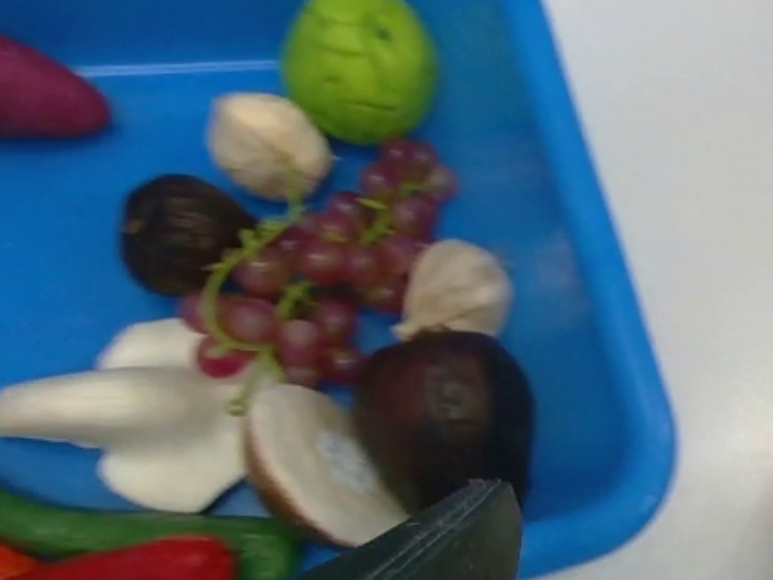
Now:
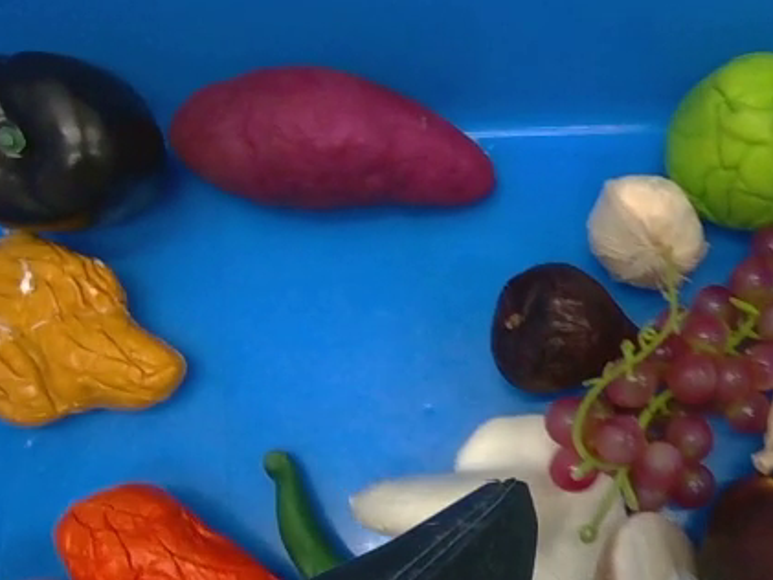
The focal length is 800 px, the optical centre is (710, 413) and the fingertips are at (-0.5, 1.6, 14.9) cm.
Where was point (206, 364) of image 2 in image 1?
out of view
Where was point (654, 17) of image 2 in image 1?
out of view
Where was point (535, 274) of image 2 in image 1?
[152, 184]
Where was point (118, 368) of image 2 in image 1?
out of view
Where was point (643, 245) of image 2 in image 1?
[259, 151]
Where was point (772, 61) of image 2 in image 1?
out of view
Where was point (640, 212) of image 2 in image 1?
[251, 122]
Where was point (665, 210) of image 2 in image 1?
[279, 120]
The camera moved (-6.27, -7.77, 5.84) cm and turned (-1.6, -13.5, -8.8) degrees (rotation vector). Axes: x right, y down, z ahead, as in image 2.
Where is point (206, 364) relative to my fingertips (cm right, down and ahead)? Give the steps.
In image 1: out of view, so can't triangulate
Estimated depth ≈ 30.3 cm
Right of the camera ≈ -19.3 cm
Down from the camera ≈ -1.9 cm
Offset = (right, down, depth) - fingertips = (-19.3, -1.9, 30.3) - (-0.5, 1.6, 14.9) = (-18.8, -3.5, 15.4) cm
Would the fingertips close on that exact spot? no
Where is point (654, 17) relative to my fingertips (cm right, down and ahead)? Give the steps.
In image 1: out of view, so can't triangulate
Estimated depth ≈ 30.3 cm
Right of the camera = (x - centre x) * depth / focal length = (654 - 710) * 30.3 / 800 = -2.1 cm
Down from the camera = (y - centre y) * depth / focal length = (17 - 413) * 30.3 / 800 = -15.0 cm
Offset = (right, down, depth) - fingertips = (-2.1, -15.0, 30.3) - (-0.5, 1.6, 14.9) = (-1.6, -16.6, 15.4) cm
Would the fingertips close on that exact spot? no
